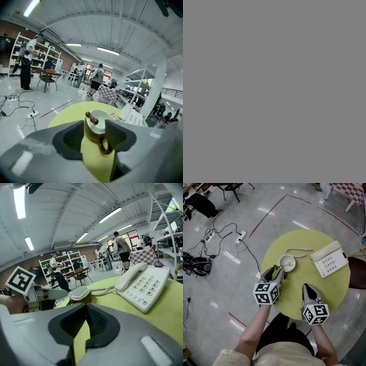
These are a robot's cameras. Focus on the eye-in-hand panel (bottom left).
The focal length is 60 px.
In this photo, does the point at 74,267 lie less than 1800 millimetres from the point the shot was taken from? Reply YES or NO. NO.
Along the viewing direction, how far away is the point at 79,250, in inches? Around 187 inches.
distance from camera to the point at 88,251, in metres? Around 5.08 metres.
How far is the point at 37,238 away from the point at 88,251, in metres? Around 3.94 metres.
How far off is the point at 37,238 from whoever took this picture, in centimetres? Around 191 centimetres.
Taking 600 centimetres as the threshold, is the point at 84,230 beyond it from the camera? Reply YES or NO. NO.
